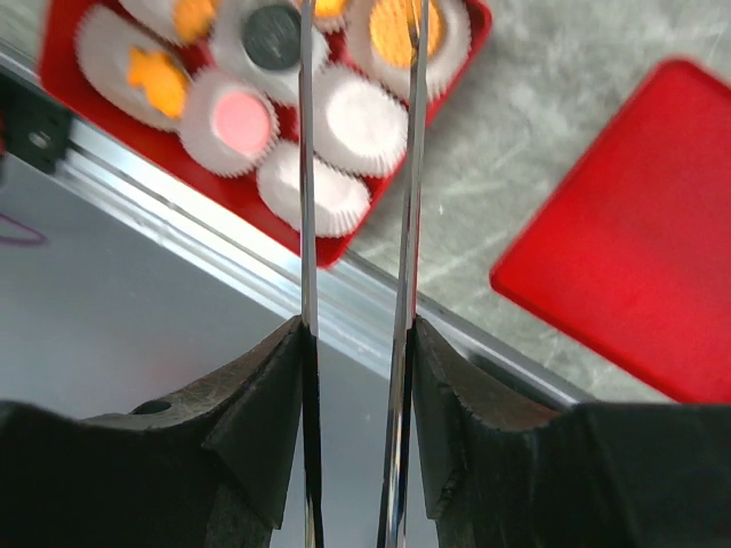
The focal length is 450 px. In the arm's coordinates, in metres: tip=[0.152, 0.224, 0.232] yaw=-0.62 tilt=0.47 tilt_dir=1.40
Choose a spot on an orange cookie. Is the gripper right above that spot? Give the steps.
Orange cookie: pixel (390, 31)
Where the gripper would land: (432, 170)
Error right in the image ≈ -0.031 m
Error up in the image ≈ 0.095 m
Image right, in the arm's axes = (cos(yaw), sin(yaw)) = (cos(-0.62), sin(-0.62)) = (0.814, -0.581)
Image up, in the arm's axes = (-sin(yaw), cos(yaw)) = (0.581, 0.814)
Move = error right × image right + error up × image up = -0.031 × (0.814, -0.581) + 0.095 × (0.581, 0.814) = (0.030, 0.095) m
New position = tip + move = (0.152, 0.224) + (0.030, 0.095) = (0.182, 0.319) m
Distance to move = √(0.030² + 0.095²) = 0.100 m
Lined up (within 0.02 m)? 0.100 ≥ 0.02, so no
